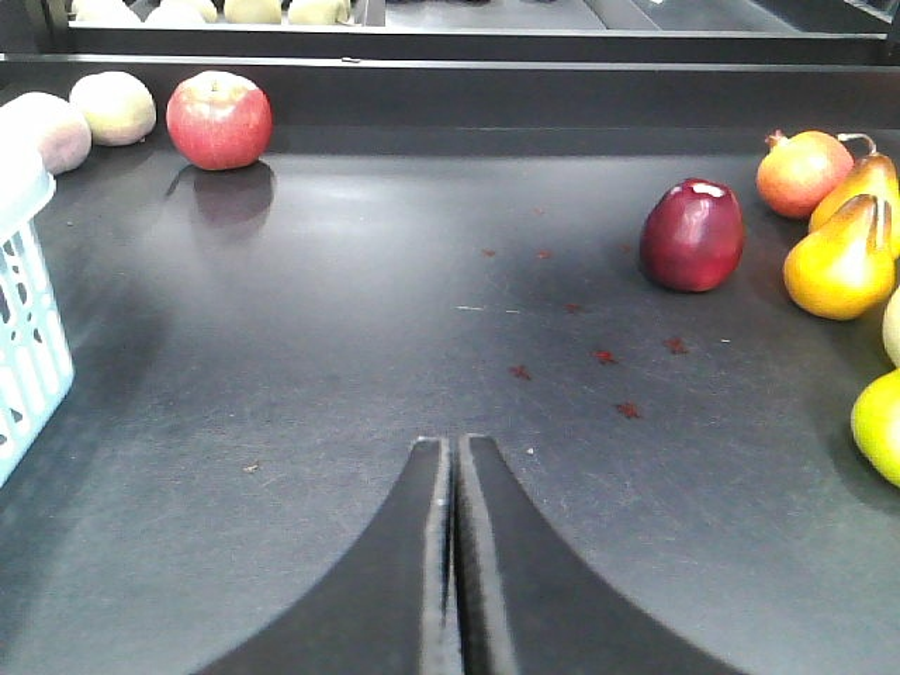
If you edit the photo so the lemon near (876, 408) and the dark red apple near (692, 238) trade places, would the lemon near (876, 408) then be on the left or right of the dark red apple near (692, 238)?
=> Left.
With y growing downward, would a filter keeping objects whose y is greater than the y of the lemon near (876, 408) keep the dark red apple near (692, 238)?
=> No.
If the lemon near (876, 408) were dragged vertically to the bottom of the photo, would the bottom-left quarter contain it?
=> No.
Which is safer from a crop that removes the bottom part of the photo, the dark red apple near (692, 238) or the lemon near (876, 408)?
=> The dark red apple.
